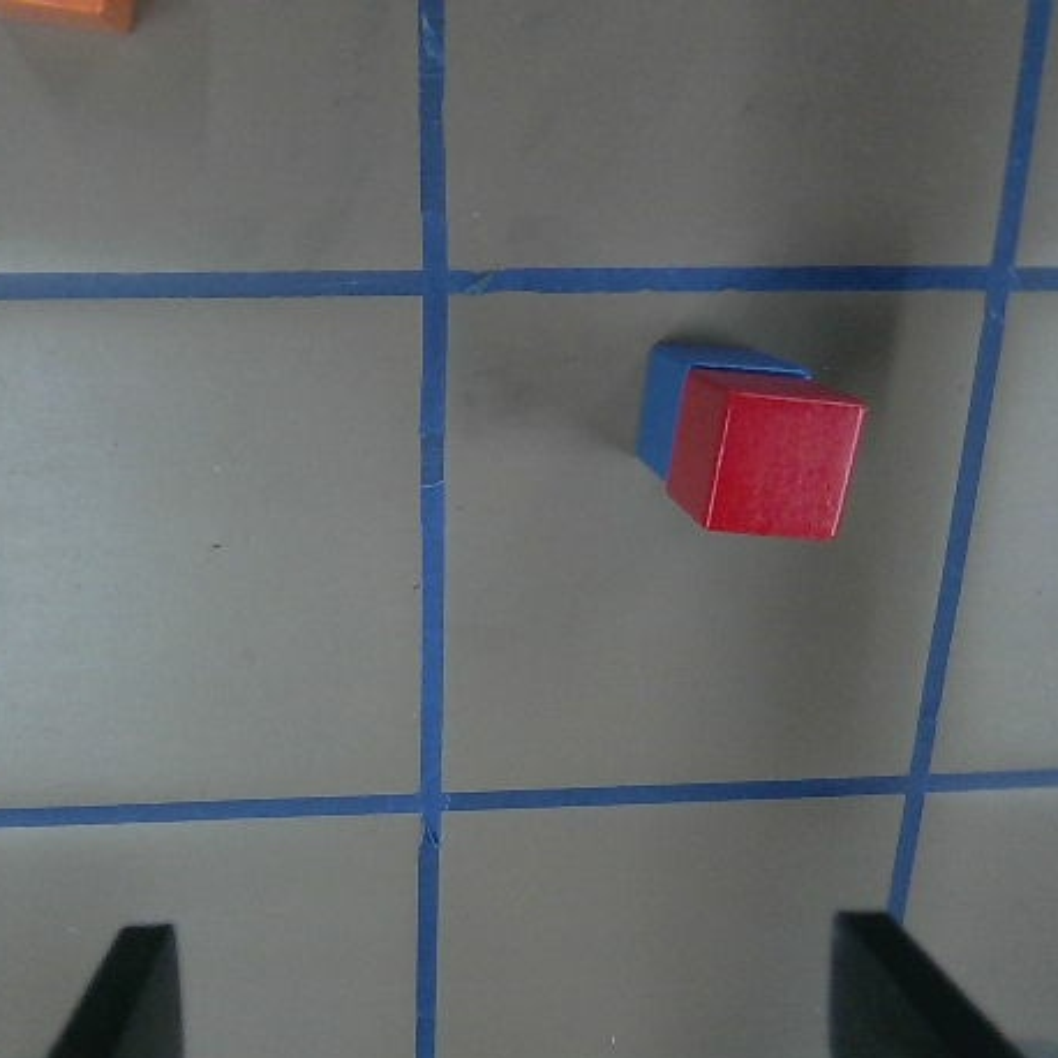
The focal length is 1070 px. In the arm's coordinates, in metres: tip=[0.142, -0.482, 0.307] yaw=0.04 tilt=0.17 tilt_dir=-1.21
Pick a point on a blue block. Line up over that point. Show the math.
Blue block: at (673, 359)
Spot straight below the gripper: (407, 507)
Offset right in the picture ~ 0.105 m
Offset up in the picture ~ 0.063 m
Picture right, in the arm's axes = (cos(yaw), sin(yaw)) = (cos(0.04), sin(0.04)) = (0.999, 0.040)
Picture up, in the arm's axes = (-sin(yaw), cos(yaw)) = (-0.040, 0.999)
Move = offset right * picture right + offset up * picture up = 0.105 * (0.999, 0.040) + 0.063 * (-0.040, 0.999) = (0.102, 0.067) m
Goal = tip + move = (0.142, -0.482) + (0.102, 0.067) = (0.244, -0.415) m
Distance to move = sqrt(0.102**2 + 0.067**2) = 0.122 m
Lined up before the move (within 0.02 m)? 0.122 >= 0.02, so no
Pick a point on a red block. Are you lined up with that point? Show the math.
Red block: at (765, 444)
Spot straight below the gripper: (407, 507)
Offset right in the picture ~ 0.115 m
Offset up in the picture ~ 0.040 m
Picture right, in the arm's axes = (cos(yaw), sin(yaw)) = (cos(0.04), sin(0.04)) = (0.999, 0.040)
Picture up, in the arm's axes = (-sin(yaw), cos(yaw)) = (-0.040, 0.999)
Move = offset right * picture right + offset up * picture up = 0.115 * (0.999, 0.040) + 0.040 * (-0.040, 0.999) = (0.113, 0.045) m
Goal = tip + move = (0.142, -0.482) + (0.113, 0.045) = (0.255, -0.437) m
Distance to move = sqrt(0.113**2 + 0.045**2) = 0.122 m
Lined up (within 0.02 m)? 0.122 >= 0.02, so no
